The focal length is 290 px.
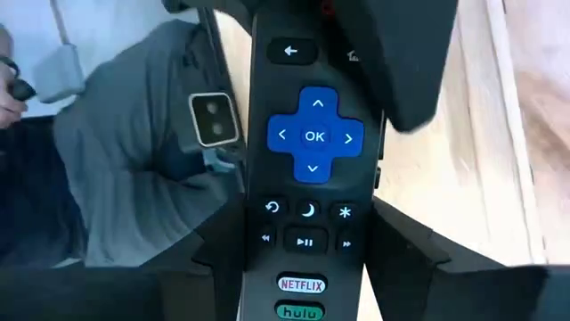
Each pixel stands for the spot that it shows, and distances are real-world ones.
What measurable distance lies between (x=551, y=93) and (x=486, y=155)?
0.161 feet

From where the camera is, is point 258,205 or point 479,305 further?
point 258,205

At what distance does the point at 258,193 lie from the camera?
0.093 m

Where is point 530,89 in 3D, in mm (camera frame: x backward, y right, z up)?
(-176, 152, 44)

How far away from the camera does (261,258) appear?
0.094 metres

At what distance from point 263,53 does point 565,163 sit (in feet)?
0.652

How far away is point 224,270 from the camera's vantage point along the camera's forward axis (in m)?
0.069

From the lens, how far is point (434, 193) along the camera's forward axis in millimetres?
216

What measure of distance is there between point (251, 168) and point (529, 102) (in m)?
0.187

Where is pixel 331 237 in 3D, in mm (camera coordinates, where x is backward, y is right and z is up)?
(-94, 15, -25)

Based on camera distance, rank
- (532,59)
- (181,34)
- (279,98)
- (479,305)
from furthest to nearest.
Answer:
(181,34), (532,59), (279,98), (479,305)

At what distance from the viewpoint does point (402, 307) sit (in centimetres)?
7.4

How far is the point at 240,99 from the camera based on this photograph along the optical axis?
26.2 centimetres

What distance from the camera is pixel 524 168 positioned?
0.184 m

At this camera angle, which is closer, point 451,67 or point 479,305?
point 479,305

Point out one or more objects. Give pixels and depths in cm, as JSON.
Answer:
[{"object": "Netflix button", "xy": [301, 285], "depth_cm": 9.7}]

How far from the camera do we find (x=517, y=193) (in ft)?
0.616
